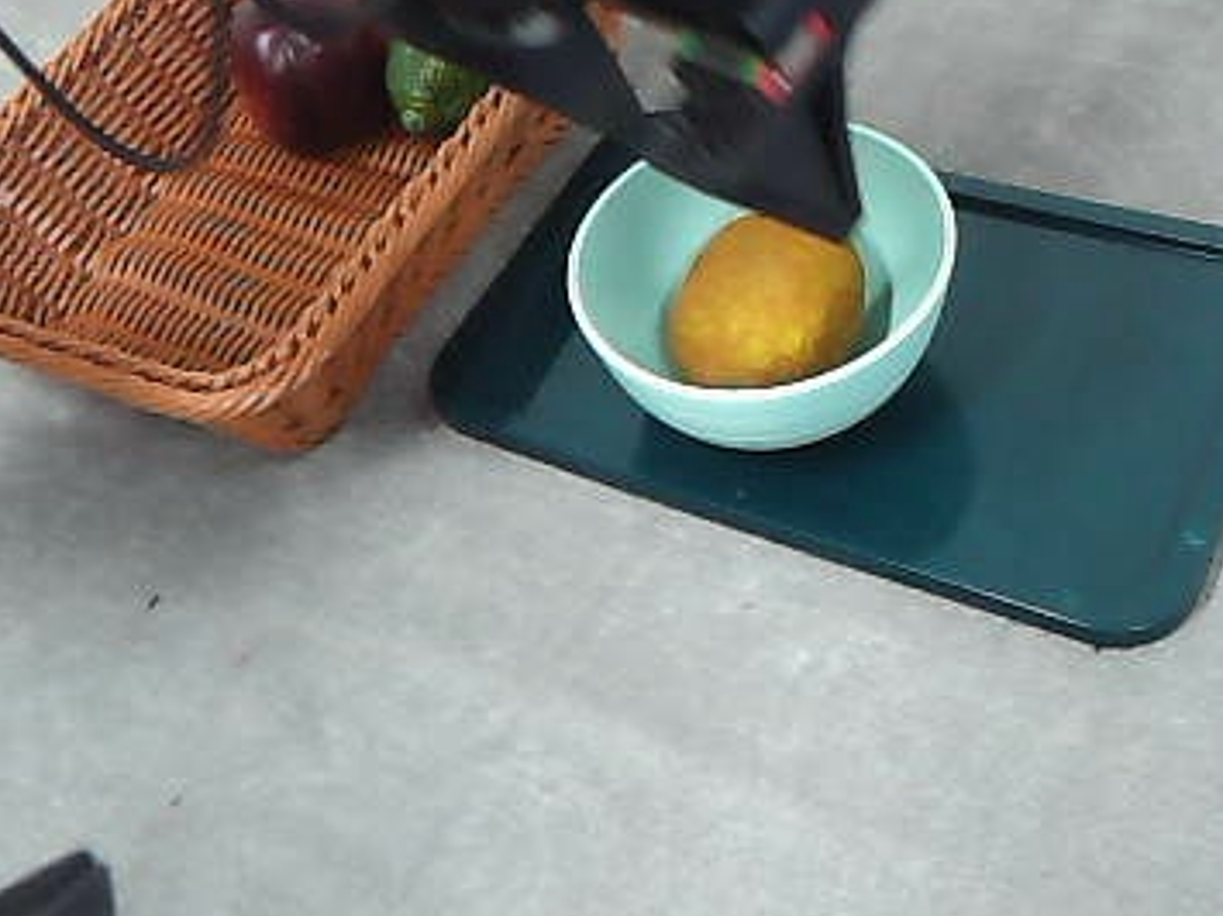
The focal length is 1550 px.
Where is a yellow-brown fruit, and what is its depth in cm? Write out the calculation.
Location: (769, 304)
Opposite edges: (670, 301), (869, 301)
Apparent size = 869 − 670 = 199 px
True size ≈ 6.2 cm
Depth = focal length × true size / apparent size = 1550 × 6.2 / 199 = 48.3 cm
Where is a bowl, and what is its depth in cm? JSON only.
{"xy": [625, 290], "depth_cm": 49.1}
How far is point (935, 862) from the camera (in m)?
0.412
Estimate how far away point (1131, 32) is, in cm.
58.8
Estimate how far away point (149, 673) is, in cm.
49.0
